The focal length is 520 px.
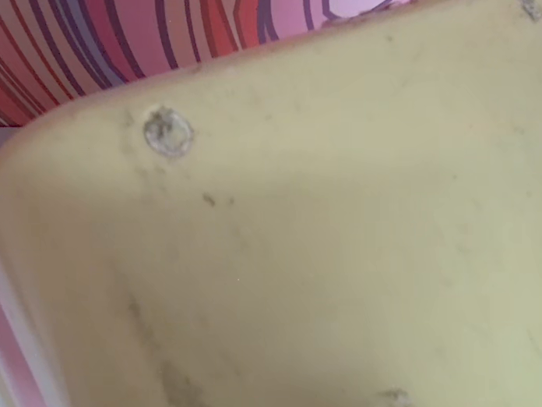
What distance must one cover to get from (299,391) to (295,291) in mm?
18

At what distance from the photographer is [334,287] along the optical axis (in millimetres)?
106

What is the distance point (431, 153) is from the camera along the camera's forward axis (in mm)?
131

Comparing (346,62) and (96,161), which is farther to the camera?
(346,62)

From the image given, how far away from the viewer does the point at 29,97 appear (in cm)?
32.2

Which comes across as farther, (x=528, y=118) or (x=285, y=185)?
(x=528, y=118)

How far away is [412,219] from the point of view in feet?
0.399

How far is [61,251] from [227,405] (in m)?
0.038

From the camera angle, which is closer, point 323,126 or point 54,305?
point 54,305

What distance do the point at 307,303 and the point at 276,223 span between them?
16mm

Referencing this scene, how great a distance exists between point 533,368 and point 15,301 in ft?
0.371

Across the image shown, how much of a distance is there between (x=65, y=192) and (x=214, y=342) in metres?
0.036

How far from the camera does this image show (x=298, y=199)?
4.29 inches

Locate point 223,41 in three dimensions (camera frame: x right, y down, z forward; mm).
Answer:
(-32, -95, 342)

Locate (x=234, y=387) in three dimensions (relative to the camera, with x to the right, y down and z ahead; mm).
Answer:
(-7, 30, 89)

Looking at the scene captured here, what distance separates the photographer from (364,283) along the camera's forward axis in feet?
0.359

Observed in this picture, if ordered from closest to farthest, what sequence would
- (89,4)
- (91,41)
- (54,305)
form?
(54,305) < (89,4) < (91,41)

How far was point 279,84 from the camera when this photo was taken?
4.57 inches

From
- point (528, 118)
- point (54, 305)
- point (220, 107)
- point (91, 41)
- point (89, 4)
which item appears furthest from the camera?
point (91, 41)

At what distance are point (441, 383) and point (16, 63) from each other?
284 mm

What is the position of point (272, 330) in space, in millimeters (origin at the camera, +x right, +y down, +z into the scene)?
(0, 22, 96)

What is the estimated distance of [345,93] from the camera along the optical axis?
0.407 feet

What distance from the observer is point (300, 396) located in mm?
94
